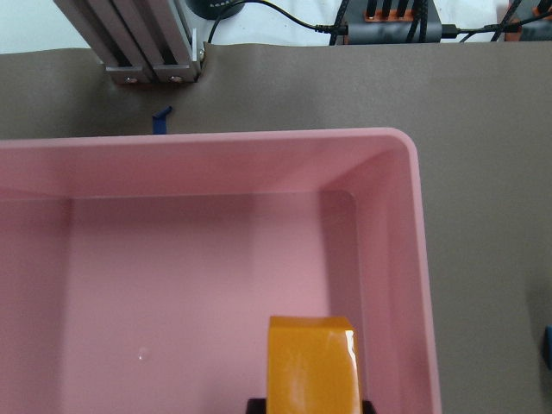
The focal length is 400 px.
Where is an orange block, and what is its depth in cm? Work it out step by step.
Position in the image: (313, 368)
Edges: (268, 365), (356, 365)
Size in pixels = 356 − 268 = 88 px
True size ≈ 2.9 cm
Distance from the camera = focal length × true size / size in pixels = 400 × 2.9 / 88 = 13.2 cm
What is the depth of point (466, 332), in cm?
27.9
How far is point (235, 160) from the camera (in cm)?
22.5
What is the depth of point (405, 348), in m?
0.21
